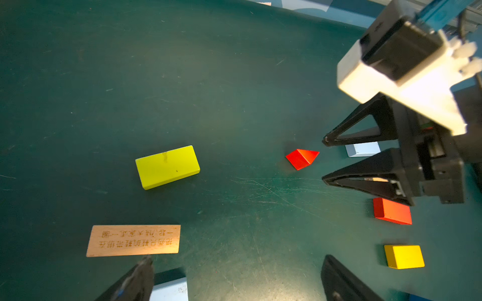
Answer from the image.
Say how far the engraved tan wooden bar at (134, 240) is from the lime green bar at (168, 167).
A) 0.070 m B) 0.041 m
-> A)
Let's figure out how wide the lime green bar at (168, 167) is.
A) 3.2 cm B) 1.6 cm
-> A)
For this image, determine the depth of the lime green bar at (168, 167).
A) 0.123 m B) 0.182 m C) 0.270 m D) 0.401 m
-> B)
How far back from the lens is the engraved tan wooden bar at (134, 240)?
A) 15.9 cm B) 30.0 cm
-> A)
